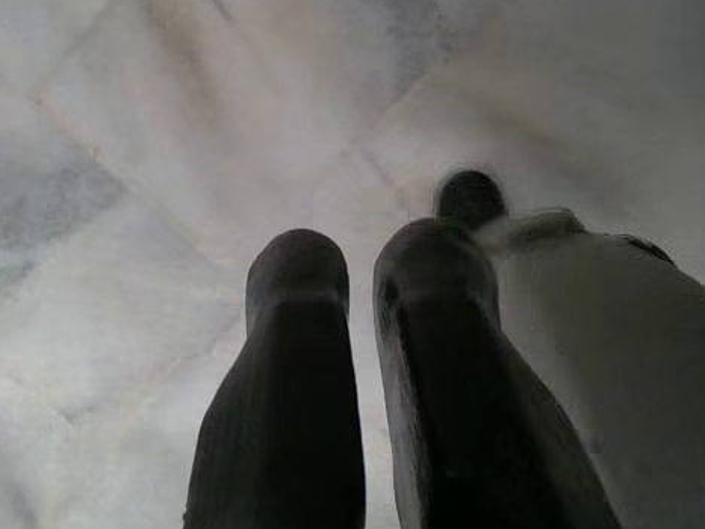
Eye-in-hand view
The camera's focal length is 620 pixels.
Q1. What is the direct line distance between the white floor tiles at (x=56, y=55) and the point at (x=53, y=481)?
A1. 455 mm

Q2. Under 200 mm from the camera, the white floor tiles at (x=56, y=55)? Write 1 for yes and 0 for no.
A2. 0

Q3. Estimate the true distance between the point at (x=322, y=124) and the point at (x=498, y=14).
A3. 192 mm

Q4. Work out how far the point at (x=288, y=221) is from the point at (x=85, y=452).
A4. 339 mm

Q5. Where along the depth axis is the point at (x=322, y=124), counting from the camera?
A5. 592 mm

